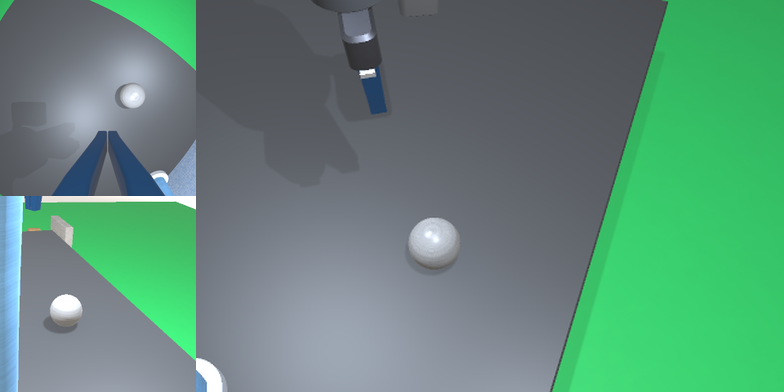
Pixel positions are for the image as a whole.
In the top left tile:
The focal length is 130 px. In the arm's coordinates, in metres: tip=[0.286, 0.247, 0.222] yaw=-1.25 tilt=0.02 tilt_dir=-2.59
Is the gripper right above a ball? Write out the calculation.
Ball: at (132, 95)
Going straight down, the gripper lands at: (106, 104)
Gap right in the picture ≈ 0.060 m
Gap up in the picture ≈ 0.032 m
Picture right, in the arm's axes = (cos(yaw), sin(yaw)) = (cos(-1.25), sin(-1.25)) = (0.315, -0.949)
Picture up, in the arm's axes = (-sin(yaw), cos(yaw)) = (0.949, 0.315)
Move = gap right × picture right + gap up × picture up = 0.060 × (0.315, -0.949) + 0.032 × (0.949, 0.315) = (0.049, -0.047) m
New position = tip + move = (0.286, 0.247) + (0.049, -0.047) = (0.335, 0.200) m
Distance to move = √(0.049² + (-0.047)²) = 0.068 m
Lined up (within 0.02 m)? 0.068 ≥ 0.02, so no
